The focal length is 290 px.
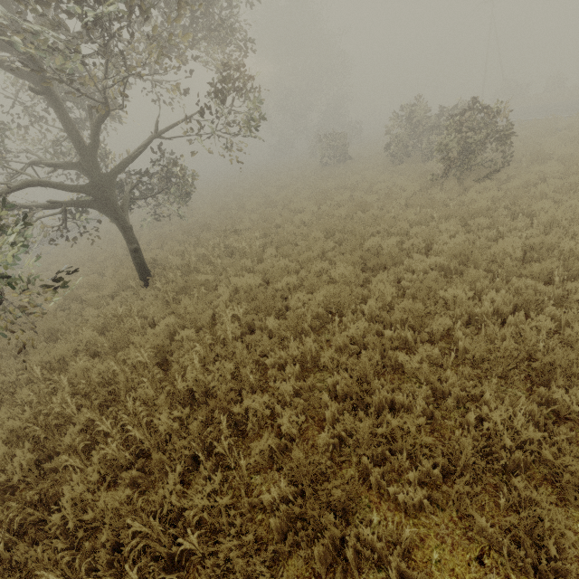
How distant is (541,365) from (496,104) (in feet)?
37.3

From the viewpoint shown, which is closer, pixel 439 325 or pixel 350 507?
pixel 350 507

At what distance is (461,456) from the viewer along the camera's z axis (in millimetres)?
3180

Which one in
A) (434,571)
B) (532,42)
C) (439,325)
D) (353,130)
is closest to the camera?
(434,571)

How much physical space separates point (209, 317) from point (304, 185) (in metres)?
15.9

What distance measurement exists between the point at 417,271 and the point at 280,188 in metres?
15.2

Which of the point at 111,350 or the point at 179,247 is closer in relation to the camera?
the point at 111,350

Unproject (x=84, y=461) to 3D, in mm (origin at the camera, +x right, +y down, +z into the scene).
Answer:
(-3005, 2528, 4246)

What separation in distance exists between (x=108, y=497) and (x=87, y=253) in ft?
51.3

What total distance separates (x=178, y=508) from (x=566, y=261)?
7720 mm

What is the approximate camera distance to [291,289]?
24.5 feet

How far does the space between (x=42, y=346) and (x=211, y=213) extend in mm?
12555

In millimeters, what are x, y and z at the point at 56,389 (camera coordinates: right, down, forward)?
(-5004, 2147, 6219)

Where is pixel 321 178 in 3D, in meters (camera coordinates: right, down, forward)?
(2.18, -7.52, 19.66)

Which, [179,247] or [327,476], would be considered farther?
[179,247]

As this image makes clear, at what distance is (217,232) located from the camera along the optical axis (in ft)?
42.7

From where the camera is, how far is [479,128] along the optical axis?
38.3 ft

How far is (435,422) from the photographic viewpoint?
3.82 metres

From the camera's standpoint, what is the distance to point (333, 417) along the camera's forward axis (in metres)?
4.06

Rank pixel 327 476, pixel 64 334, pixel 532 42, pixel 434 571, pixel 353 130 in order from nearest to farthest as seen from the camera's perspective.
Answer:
pixel 434 571 → pixel 327 476 → pixel 64 334 → pixel 353 130 → pixel 532 42

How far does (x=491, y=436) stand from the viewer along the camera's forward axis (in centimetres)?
324

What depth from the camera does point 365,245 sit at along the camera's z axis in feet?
27.2
